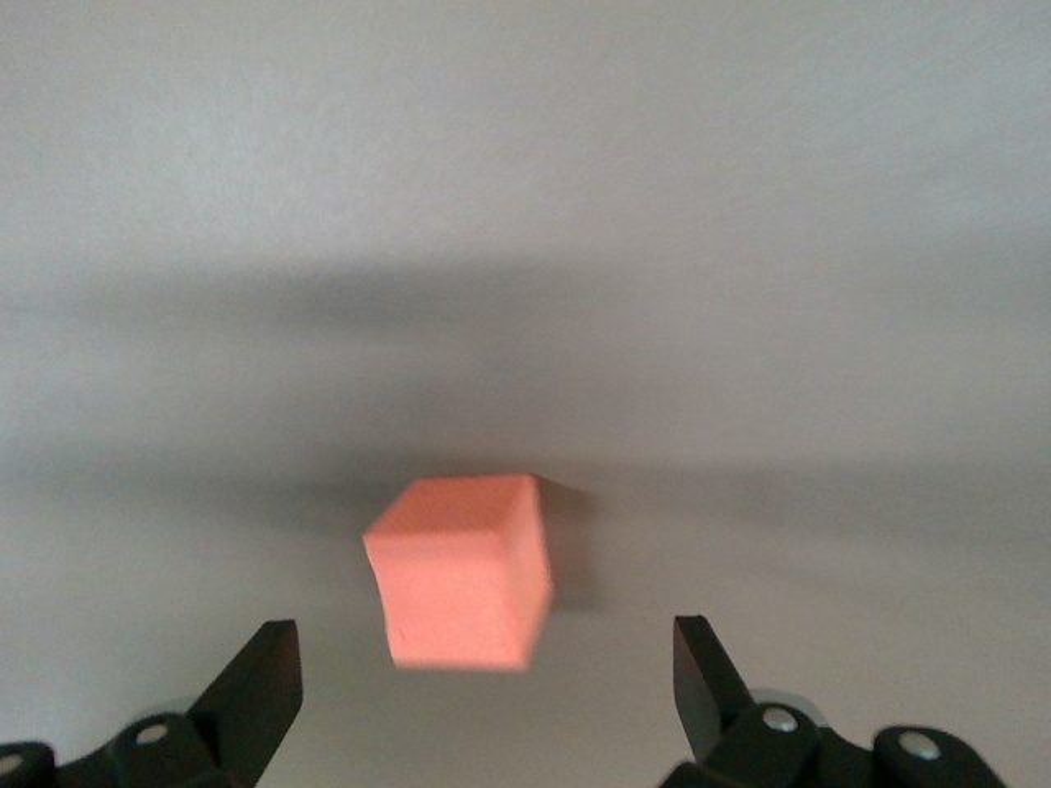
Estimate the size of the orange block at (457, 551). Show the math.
Real size ≈ 8.3 cm
Opposite edges: (454, 479), (464, 669)
Size in the image = √((464 − 454)² + (669 − 479)²) = 190 px
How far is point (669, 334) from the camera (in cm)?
26.5
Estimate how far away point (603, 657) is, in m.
0.318
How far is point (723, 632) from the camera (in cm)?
29.8
